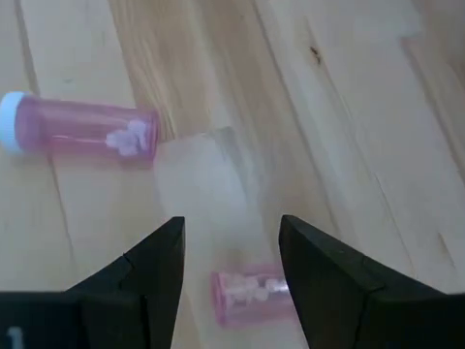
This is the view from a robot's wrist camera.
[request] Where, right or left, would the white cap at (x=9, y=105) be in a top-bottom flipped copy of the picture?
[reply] Left
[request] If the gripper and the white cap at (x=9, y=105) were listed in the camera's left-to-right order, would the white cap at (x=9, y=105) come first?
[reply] Yes
